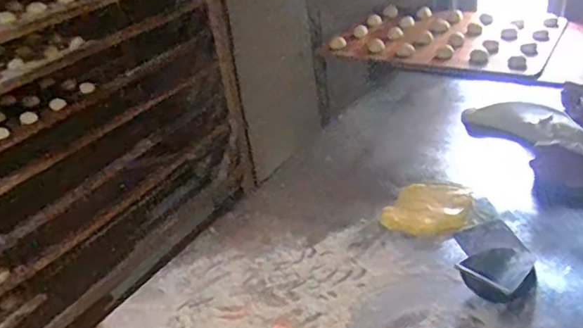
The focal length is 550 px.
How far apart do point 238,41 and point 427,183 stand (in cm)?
150.5

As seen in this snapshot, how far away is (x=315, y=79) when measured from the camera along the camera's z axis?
86.94 inches

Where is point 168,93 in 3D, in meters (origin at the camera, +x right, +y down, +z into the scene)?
(-0.429, -0.249, 2.029)

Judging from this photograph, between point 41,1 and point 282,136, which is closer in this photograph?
point 41,1

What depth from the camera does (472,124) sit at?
3.715 feet

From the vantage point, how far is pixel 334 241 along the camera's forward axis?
34.50 inches

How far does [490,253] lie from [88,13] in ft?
4.785

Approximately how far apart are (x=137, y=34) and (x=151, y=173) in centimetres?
51.4

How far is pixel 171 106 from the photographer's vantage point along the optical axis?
2.104 m

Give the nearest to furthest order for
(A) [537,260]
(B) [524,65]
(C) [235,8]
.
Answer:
(A) [537,260]
(B) [524,65]
(C) [235,8]

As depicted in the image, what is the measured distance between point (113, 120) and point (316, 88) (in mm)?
770

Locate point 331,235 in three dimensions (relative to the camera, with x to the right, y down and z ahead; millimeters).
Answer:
(65, 115, 888)

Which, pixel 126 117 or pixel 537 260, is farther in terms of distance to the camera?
pixel 126 117

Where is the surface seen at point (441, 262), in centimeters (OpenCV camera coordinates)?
(22.1, 14.5, 79.3)

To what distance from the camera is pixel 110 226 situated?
6.536 ft

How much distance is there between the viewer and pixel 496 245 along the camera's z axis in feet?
2.659

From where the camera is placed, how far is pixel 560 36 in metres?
1.338

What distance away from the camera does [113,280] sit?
2027mm

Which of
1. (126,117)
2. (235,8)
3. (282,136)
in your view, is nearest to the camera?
(126,117)

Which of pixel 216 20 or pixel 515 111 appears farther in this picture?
pixel 216 20

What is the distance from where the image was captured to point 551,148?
94.5cm

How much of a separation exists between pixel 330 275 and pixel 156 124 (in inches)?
55.71

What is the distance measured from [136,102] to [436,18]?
1038 mm
